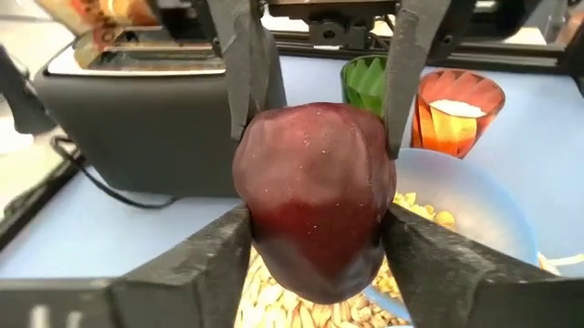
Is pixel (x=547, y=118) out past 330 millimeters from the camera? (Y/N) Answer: Y
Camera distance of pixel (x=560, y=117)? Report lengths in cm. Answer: 42.9 centimeters
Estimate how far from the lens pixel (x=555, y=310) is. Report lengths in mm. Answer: 44 millimeters
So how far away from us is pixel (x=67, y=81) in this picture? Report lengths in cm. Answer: 27.6 centimeters
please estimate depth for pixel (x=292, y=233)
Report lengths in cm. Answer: 9.0 centimeters
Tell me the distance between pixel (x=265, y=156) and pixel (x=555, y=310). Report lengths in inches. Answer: 2.8 inches
